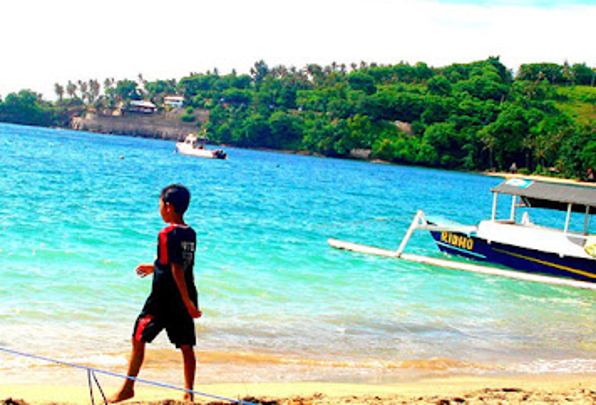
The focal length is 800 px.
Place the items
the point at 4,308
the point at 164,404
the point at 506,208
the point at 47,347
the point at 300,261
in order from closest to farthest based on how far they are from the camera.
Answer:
the point at 164,404, the point at 47,347, the point at 4,308, the point at 300,261, the point at 506,208

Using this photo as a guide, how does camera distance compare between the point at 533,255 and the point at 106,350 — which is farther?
the point at 533,255

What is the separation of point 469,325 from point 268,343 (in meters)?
4.38

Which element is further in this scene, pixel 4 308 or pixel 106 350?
pixel 4 308

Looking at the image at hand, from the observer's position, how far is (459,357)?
1124 cm

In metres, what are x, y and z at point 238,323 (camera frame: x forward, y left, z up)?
(11.98, 0.90, -1.82)

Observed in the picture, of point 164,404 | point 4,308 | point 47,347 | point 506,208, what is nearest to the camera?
point 164,404

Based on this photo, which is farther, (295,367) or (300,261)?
(300,261)

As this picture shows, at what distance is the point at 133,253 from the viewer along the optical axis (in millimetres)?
18185

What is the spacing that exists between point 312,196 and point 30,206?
83.5ft

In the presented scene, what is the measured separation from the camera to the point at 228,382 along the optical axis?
854cm

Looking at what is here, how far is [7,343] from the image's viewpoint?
9.42 m

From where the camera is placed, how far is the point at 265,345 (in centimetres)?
1077

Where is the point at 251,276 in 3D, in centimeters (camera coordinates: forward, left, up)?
(1663, 97, -155)

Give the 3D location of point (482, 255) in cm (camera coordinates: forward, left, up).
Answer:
(2127, -480, -137)

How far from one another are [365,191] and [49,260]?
49885mm

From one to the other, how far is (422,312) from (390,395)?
680 centimetres

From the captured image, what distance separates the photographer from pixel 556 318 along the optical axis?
15.2m

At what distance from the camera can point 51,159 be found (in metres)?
66.9

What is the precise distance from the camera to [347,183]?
74919 millimetres

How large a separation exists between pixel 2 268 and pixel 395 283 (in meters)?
8.28

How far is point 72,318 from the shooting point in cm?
1111

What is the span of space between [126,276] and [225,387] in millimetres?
7398
